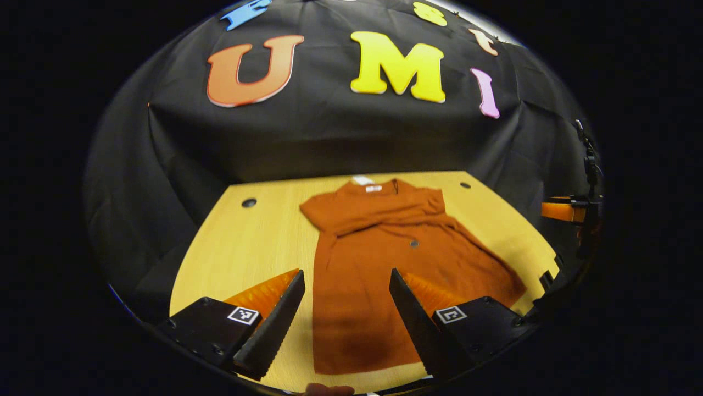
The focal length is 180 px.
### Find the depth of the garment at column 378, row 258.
32.6 cm.

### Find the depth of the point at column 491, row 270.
26.3 cm.

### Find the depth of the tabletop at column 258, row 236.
37.3 cm.

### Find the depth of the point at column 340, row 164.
60.4 cm.

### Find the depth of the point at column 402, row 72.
39.7 cm.

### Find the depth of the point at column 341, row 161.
59.3 cm.

